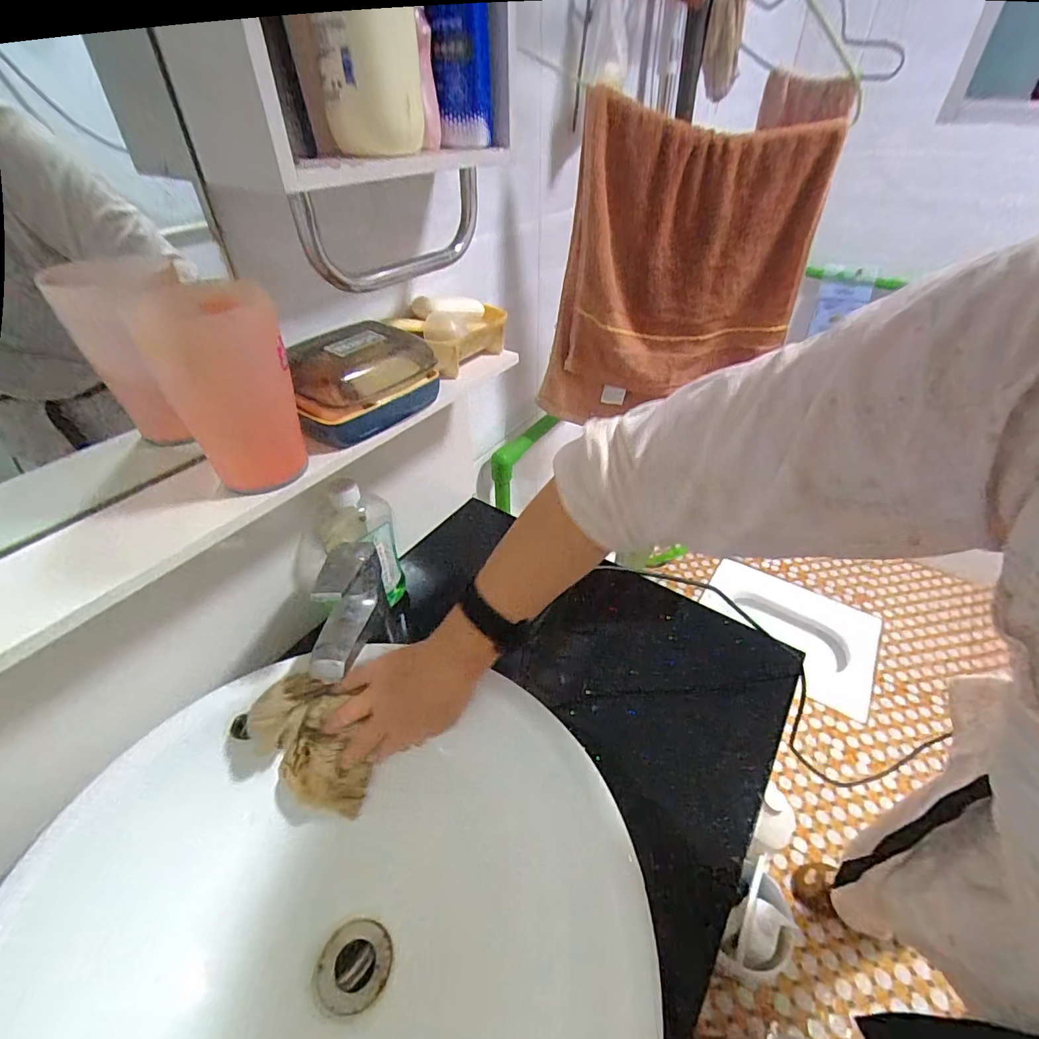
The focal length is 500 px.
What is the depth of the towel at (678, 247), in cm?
64.2
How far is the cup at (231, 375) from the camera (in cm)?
37.0
